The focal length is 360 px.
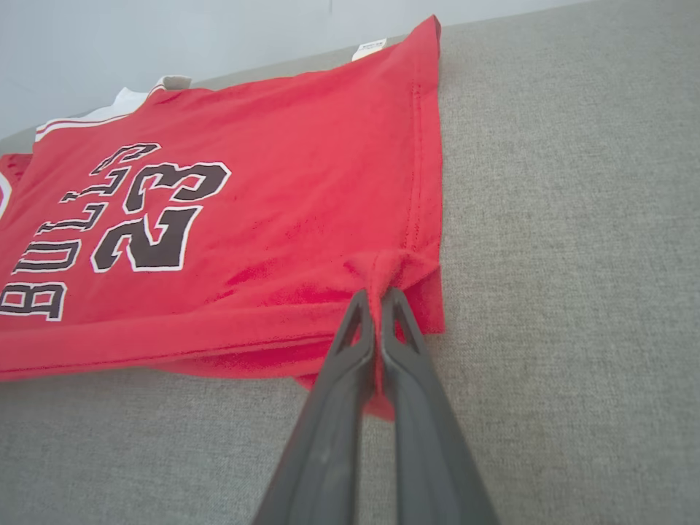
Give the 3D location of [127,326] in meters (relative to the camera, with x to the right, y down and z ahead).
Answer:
(-0.108, 0.032, 0.184)

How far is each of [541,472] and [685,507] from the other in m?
0.045

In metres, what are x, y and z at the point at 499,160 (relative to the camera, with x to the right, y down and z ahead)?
(0.084, -0.058, 0.197)

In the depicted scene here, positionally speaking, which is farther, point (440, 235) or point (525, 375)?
point (440, 235)

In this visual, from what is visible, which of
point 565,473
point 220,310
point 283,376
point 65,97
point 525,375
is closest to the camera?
point 565,473

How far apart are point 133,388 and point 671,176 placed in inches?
11.47

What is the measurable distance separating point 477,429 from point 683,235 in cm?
12.6

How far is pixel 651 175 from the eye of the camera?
0.162 m

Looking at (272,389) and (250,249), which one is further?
(250,249)

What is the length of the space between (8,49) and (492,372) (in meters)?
0.877

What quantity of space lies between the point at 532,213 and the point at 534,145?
0.170ft

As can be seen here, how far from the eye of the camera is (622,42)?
24.1cm

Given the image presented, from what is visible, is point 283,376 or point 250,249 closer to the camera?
point 283,376

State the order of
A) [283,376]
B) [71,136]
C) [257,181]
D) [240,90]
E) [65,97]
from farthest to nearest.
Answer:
1. [65,97]
2. [71,136]
3. [240,90]
4. [257,181]
5. [283,376]

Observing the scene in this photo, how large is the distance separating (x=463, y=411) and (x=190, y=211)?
0.668ft

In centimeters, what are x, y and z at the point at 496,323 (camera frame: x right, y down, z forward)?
(6.3, 2.6, 14.5)

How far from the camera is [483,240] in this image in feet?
0.555

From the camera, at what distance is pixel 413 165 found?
214mm

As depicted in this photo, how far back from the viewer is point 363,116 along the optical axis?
25.4cm

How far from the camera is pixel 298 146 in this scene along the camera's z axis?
259 mm

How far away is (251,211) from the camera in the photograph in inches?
8.97

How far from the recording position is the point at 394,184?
20.8 cm

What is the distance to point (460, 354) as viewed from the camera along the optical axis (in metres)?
0.142
